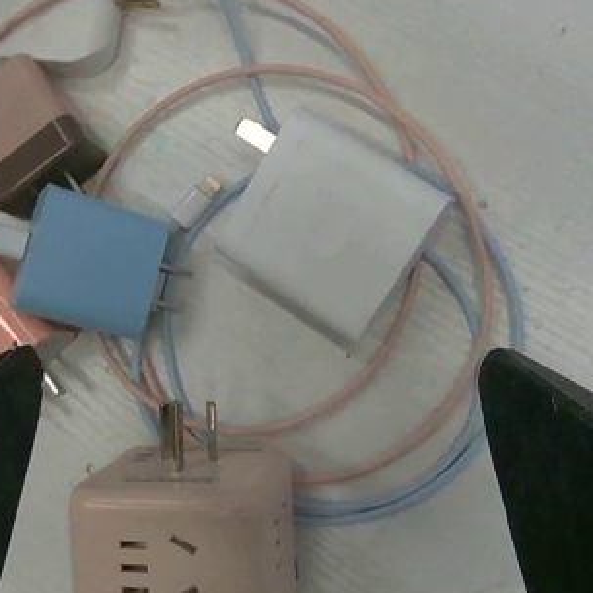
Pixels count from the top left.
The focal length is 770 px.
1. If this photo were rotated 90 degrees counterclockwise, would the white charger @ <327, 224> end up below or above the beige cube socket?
above
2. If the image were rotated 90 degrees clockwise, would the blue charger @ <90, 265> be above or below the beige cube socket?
above
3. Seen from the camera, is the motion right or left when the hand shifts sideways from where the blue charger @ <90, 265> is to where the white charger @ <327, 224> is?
right
